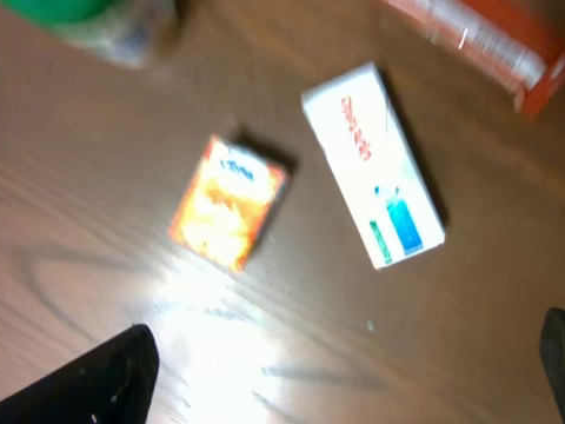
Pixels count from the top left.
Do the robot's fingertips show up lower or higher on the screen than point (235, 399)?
higher

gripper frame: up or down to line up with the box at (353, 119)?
up

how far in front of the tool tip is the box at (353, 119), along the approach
16.8 centimeters

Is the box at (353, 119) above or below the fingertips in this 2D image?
above

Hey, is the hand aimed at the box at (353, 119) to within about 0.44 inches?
no

